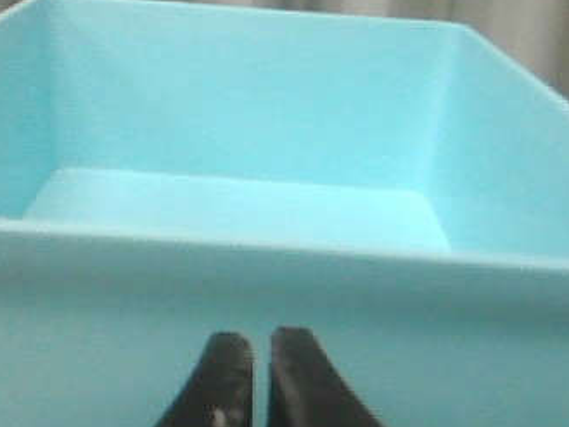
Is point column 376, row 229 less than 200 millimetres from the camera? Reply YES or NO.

NO

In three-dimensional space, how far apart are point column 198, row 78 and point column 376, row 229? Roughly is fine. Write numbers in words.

One hundred thirty-two millimetres

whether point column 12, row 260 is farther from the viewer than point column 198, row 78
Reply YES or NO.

NO

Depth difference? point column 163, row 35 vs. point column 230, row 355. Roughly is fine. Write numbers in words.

Three hundred seventy millimetres

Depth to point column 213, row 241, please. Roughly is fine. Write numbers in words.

One hundred eighty-five millimetres

